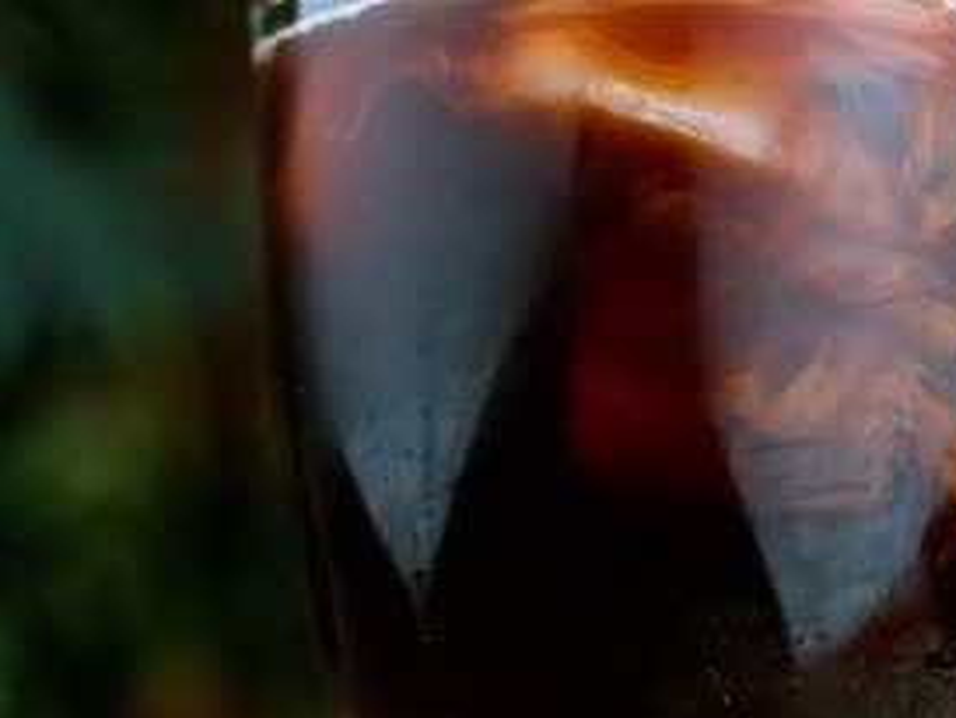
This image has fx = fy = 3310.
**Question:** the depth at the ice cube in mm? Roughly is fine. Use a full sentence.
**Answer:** The ice cube sits 322 mm from the camera.

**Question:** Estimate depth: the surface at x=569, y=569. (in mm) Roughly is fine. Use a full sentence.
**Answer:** In this image, the depth of the surface at x=569, y=569 is roughly 322 mm.

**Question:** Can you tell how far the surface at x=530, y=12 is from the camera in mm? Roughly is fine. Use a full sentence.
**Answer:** The camera's distance to the surface at x=530, y=12 comes out to 324 mm.

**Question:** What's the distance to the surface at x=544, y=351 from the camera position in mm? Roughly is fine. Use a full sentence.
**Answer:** The camera sees the surface at x=544, y=351 at a depth of 324 mm.

